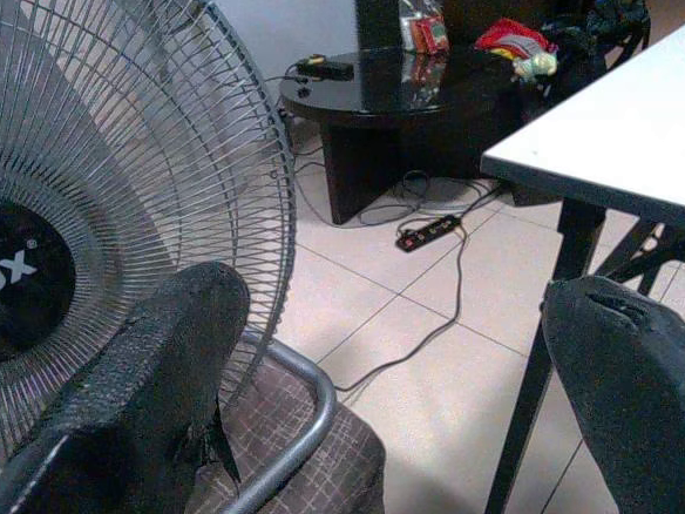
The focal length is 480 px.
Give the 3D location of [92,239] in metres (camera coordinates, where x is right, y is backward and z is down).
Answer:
(-0.147, -0.284, -0.010)

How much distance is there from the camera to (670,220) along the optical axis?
11.77 inches

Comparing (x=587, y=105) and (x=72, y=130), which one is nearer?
(x=72, y=130)

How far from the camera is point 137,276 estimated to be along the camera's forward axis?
307 mm

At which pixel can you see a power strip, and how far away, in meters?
(427, 234), 1.293 meters

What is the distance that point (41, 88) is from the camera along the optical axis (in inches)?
9.55

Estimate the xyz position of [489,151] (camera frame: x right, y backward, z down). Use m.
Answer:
(0.116, -0.373, -0.083)

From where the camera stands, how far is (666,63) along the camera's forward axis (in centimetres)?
53.2

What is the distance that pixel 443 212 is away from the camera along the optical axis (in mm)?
1369

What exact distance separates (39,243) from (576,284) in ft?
0.86

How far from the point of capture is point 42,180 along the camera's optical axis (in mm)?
259

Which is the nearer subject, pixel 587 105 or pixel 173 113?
pixel 173 113

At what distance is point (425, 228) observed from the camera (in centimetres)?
131.4

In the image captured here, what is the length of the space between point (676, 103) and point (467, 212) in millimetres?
910

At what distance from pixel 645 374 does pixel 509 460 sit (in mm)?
588

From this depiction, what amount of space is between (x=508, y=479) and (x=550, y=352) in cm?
59.7

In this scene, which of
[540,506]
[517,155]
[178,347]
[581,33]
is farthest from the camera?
[581,33]

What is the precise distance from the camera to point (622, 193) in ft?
1.03
